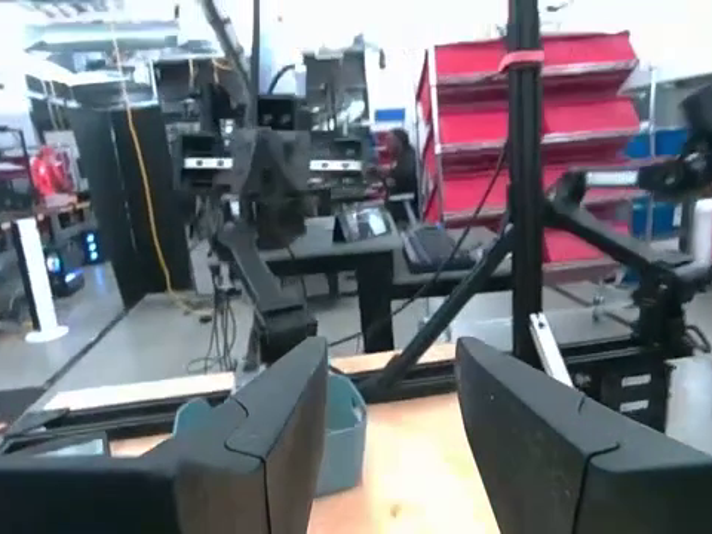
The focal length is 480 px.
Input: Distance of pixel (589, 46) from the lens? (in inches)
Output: It's 128.0 inches away.
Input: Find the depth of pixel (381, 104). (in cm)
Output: It's about 467.0 centimeters away.
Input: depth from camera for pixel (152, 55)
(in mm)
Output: I'd estimate 4802 millimeters.
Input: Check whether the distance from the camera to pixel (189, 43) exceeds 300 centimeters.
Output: Yes
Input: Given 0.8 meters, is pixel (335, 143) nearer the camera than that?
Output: Yes
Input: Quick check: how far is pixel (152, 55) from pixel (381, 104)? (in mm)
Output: 2355 millimeters
